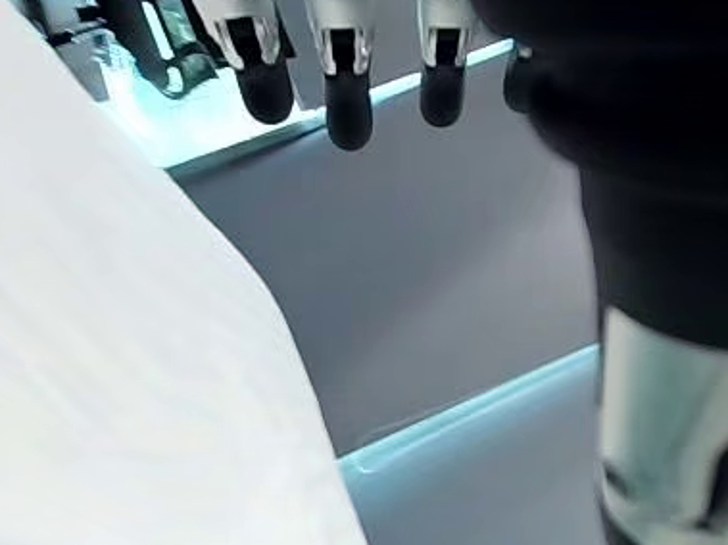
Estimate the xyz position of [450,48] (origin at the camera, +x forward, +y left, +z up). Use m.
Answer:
(0.181, -0.028, 0.072)

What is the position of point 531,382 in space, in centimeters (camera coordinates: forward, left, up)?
(103.4, -30.1, -19.7)

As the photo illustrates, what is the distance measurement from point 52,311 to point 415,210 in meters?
1.000

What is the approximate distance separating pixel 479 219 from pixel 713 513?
3.473ft

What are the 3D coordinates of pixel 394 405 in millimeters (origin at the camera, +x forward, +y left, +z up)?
(1061, -60, -238)

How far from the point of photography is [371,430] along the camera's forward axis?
3.458 ft

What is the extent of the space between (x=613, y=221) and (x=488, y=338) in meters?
1.046

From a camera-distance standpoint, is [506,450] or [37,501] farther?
[506,450]

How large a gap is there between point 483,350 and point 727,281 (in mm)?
1044

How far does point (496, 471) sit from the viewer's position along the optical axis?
3.245ft

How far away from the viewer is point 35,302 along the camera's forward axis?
0.136 meters

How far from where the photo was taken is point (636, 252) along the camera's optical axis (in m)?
0.063

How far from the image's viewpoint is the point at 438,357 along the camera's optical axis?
107.6cm

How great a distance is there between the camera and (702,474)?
74 millimetres

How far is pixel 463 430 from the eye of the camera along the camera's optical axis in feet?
3.305

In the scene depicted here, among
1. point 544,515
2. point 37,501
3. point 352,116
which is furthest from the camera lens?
point 544,515

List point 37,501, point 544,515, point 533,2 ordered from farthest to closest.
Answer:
point 544,515 → point 37,501 → point 533,2

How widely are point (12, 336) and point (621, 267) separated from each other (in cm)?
11.8

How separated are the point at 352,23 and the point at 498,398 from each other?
2.989 ft

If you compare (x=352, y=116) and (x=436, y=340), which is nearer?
(x=352, y=116)

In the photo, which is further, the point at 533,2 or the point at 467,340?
the point at 467,340

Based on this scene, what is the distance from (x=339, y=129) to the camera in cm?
22.6

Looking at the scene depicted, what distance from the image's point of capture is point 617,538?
0.089m
